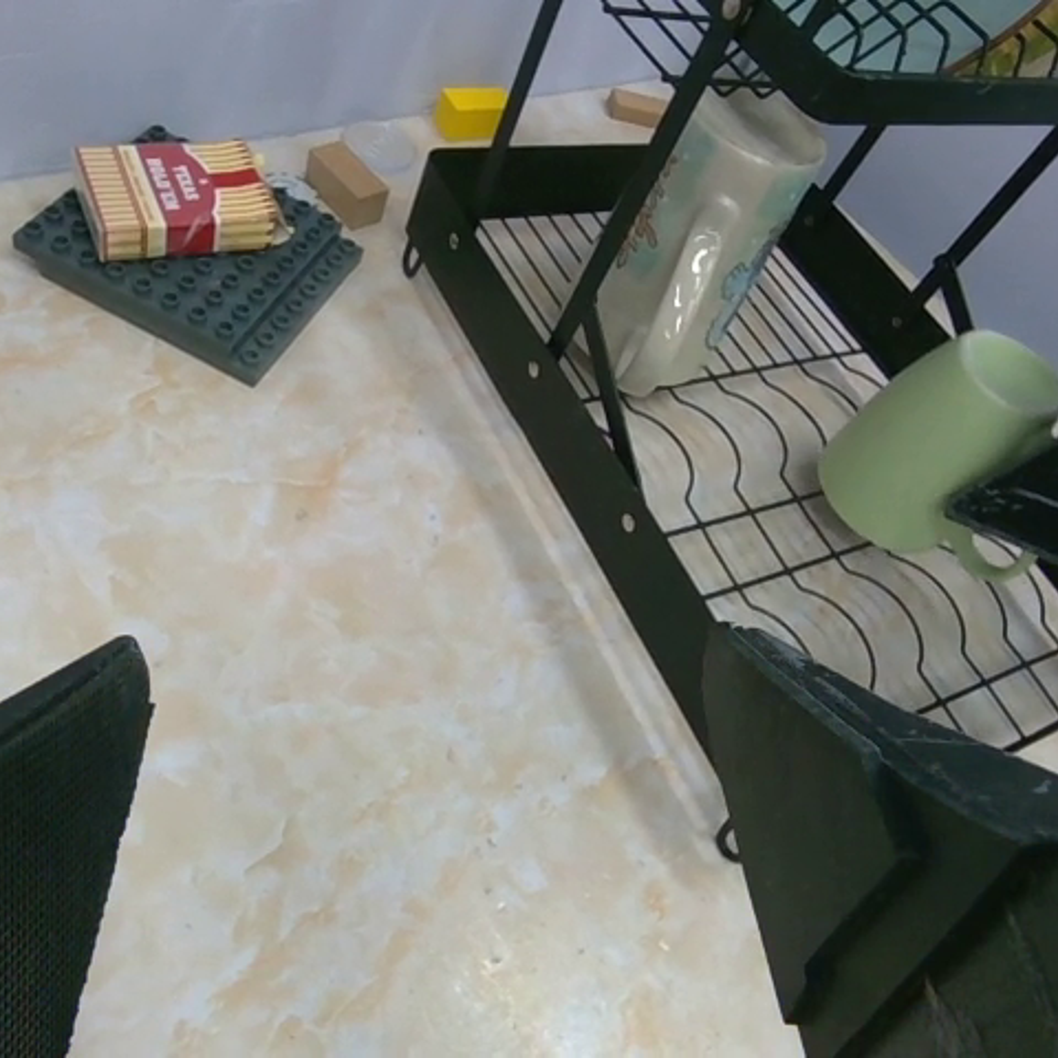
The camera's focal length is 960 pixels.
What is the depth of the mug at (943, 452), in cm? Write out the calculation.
True span ~ 11.4 cm
Endpoints: (914, 551), (979, 331)
Apparent span = sqrt((979 - 914)**2 + (551 - 331)**2) = 229 px
Distance from the camera = focal length * true span / apparent span = 960 * 11.4 / 229 = 47.8 cm
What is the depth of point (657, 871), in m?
0.40
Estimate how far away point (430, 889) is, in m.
0.37
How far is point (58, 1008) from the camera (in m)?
0.11
